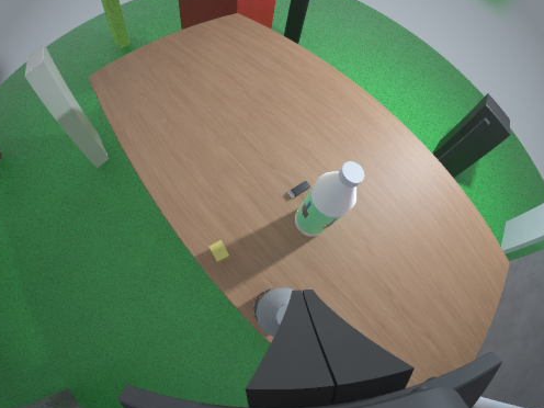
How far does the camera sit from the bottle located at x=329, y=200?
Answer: 29.7cm.
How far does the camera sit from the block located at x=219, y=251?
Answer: 37.3cm.
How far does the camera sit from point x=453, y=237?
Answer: 47.0cm.
